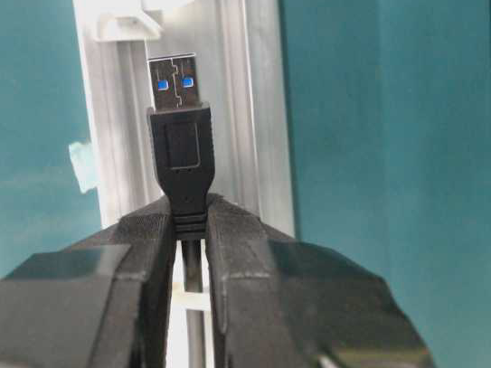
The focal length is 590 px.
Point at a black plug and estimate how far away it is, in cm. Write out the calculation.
Location: (180, 121)
Edge pixels: (172, 56), (194, 239)
Apparent size = sqrt((194 - 172)^2 + (239 - 56)^2) = 184 px
True size ≈ 4.7 cm
Depth = focal length * true size / apparent size = 590 * 4.7 / 184 = 15.1 cm
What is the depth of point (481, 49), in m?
0.211
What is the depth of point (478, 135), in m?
0.216
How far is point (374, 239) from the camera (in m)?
0.218
